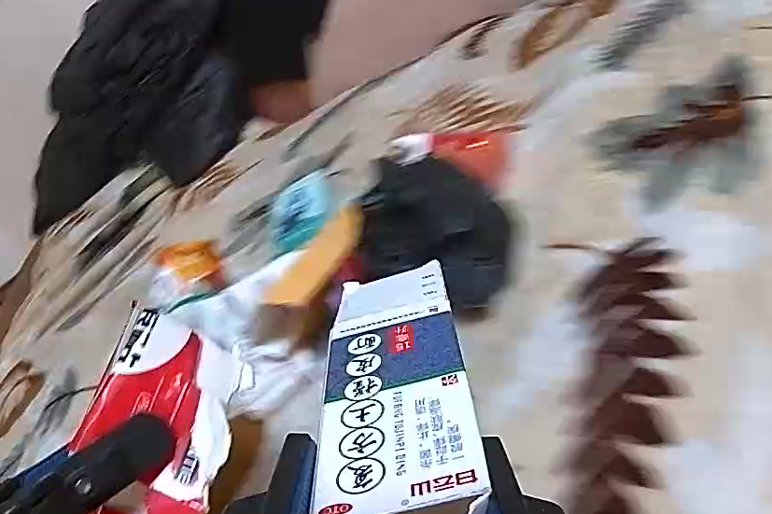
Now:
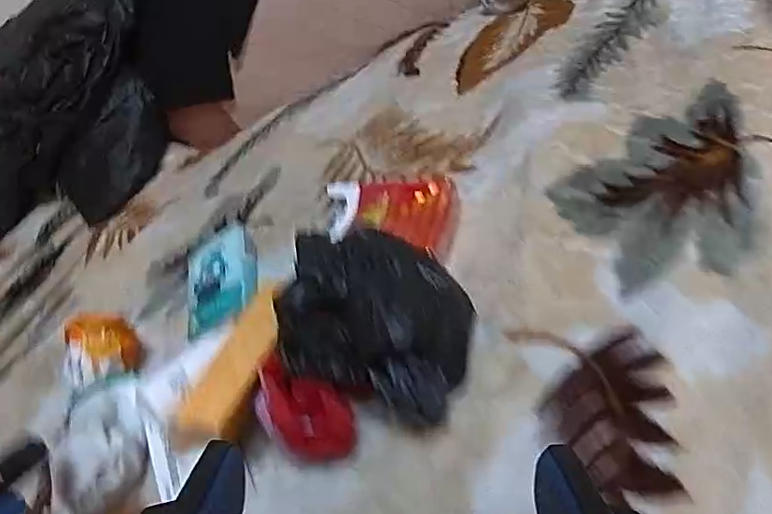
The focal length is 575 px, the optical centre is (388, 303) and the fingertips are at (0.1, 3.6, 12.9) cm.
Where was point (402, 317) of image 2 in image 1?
[462, 224]
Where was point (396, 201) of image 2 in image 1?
[460, 146]
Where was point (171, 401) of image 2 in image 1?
[256, 297]
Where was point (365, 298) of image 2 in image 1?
[433, 206]
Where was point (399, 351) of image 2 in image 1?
[457, 256]
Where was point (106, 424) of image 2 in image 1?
[189, 327]
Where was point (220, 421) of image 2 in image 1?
[303, 300]
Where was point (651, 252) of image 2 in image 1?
[670, 181]
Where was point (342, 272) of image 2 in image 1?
[415, 184]
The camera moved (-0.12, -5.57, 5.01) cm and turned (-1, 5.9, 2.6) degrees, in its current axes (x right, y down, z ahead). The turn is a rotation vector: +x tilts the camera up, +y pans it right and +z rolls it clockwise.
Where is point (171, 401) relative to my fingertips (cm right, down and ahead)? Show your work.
Same point in image 1: (256, 297)
Lens distortion: small
Without the rotation = (256, 297) rotated by (1, -5.9, -2.6) degrees = (192, 294)
Parallax in y = 294 - 401 = -107 px
Pixels from centre = 294 - 303 = -9 px
Depth = (focal length · move down - pixels from centre · move ahead) / parallax = (575 · (-5.57) - (-9) · 5.01) / (-107) = (-3202.75 - (-45.09)) / (-107) = -3157.66 / (-107) = 29.5 cm
Right of the camera ≈ -11.8 cm
Down from the camera ≈ 5.4 cm
Offset = (right, down, depth) - fingertips = (-11.8, 5.4, 29.5) - (0.1, 3.6, 12.9) = (-11.9, 1.8, 16.6) cm
Between the fingers? no
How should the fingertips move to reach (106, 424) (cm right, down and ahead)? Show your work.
Same point in image 1: (189, 327)
Lens distortion: too large to triangulate
Depth ≈ 31.4 cm
Right of the camera ≈ -17.1 cm
Down from the camera ≈ 7.4 cm
Offset = (right, down, depth) - fingertips = (-17.1, 7.4, 31.4) - (0.1, 3.6, 12.9) = (-17.2, 3.8, 18.5) cm
Between the fingers? no
